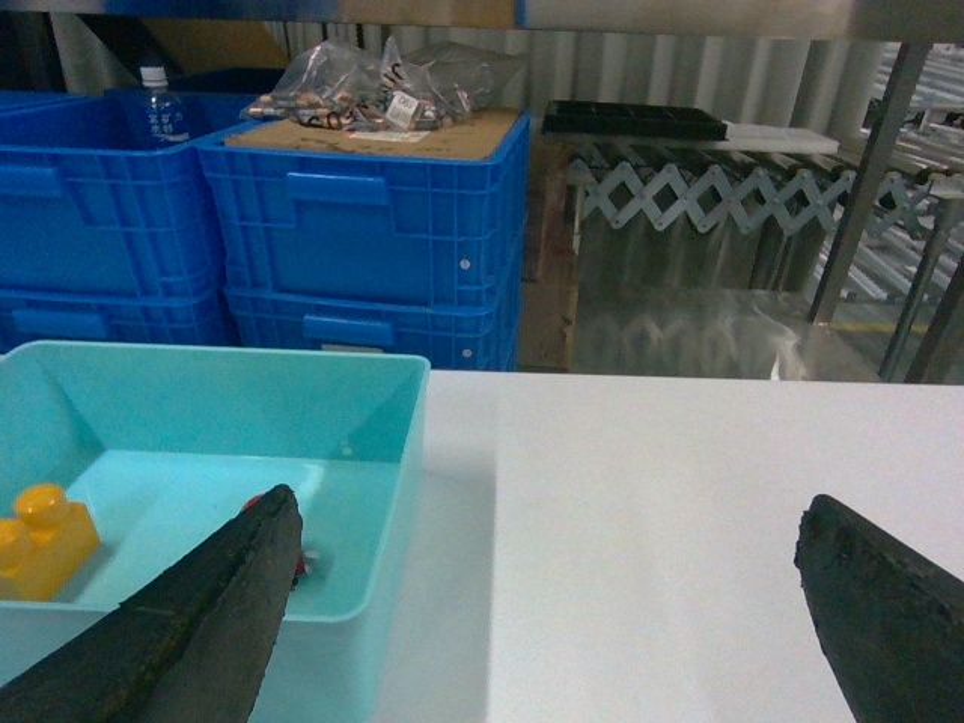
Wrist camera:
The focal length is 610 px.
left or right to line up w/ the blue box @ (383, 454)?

left

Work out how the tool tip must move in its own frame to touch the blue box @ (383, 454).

left 3.9 in, down 9.1 in, forward 12.5 in

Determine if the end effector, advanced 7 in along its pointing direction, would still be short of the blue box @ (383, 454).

yes

